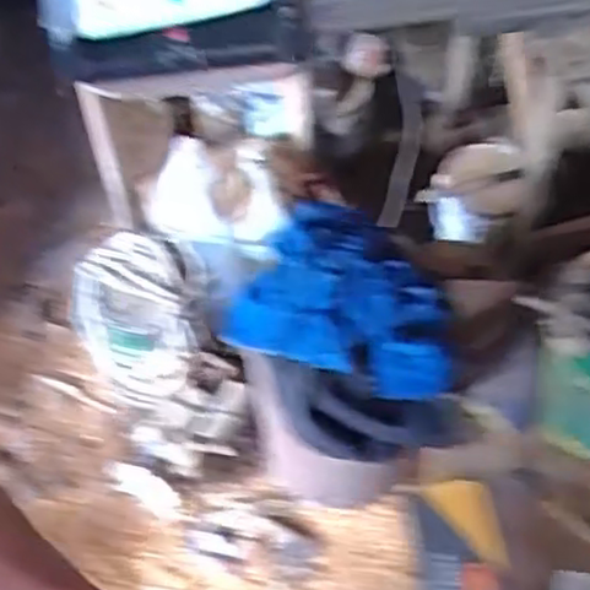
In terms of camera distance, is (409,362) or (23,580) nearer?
(23,580)

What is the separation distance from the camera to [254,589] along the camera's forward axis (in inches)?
60.88

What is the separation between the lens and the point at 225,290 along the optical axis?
162.9 cm

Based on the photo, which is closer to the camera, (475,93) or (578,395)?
(578,395)

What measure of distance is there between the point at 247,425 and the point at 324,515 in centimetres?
21.6

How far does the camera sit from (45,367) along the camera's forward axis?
1.940 metres

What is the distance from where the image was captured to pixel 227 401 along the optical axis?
1596mm

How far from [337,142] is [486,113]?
371 millimetres

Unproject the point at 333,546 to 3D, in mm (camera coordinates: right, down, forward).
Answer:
(67, 445, 1560)

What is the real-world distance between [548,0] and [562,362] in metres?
0.499

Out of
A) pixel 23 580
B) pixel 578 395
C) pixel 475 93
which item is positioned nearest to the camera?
pixel 23 580

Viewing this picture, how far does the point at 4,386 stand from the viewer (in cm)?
193.6

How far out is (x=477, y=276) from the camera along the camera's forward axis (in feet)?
5.002

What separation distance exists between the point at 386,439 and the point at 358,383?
0.337 ft

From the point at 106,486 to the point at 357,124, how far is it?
108.5cm

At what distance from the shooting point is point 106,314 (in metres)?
1.704

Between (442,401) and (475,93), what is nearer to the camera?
(442,401)

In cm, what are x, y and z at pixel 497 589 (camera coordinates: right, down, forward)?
(25.0, 36.4, 107.8)

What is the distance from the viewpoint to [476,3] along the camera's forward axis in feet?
3.972

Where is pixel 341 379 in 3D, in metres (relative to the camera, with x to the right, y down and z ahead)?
(0.063, 0.115, 1.202)

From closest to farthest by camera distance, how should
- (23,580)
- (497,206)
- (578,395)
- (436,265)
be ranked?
(23,580) < (578,395) < (436,265) < (497,206)

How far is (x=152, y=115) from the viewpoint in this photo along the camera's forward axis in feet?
7.858

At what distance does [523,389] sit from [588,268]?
0.607 ft
